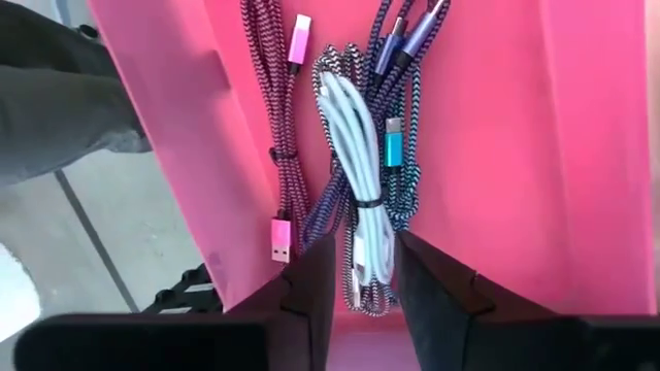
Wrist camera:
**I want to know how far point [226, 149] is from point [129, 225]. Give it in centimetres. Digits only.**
136.9

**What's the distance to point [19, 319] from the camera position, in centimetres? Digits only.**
146.3

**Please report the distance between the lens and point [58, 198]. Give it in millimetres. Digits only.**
1335

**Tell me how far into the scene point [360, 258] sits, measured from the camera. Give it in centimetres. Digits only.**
18.1

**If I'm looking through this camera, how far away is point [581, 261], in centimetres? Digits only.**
16.9

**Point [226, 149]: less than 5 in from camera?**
No.

